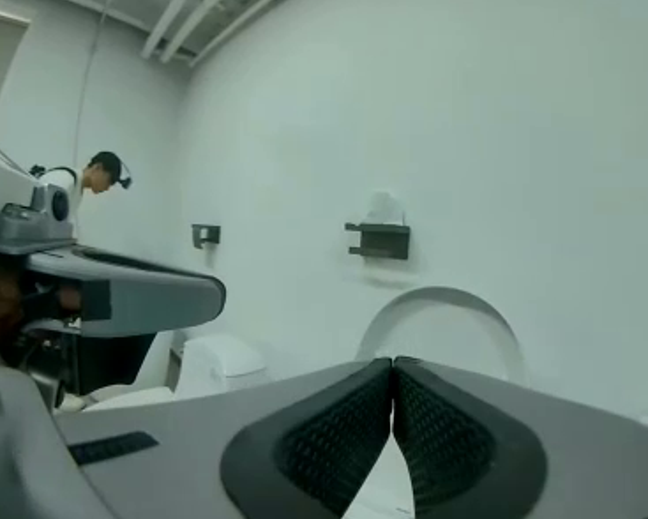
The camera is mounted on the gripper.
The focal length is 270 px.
* **the small black holder at (380,239) distance from viewpoint:** 757 mm.
* **camera depth of the spot at pixel (493,225):** 575 mm.
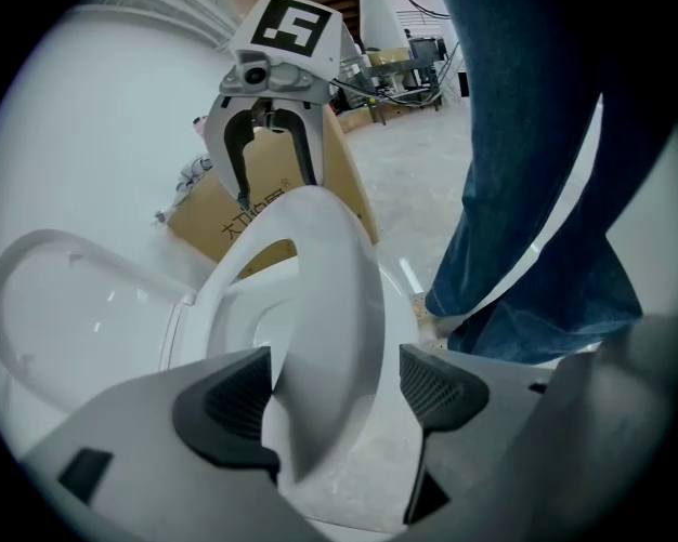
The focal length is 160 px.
* **the spot at pixel (222,200) distance from viewpoint:** 503 mm.
* **camera depth of the spot at pixel (439,364):** 54 mm.
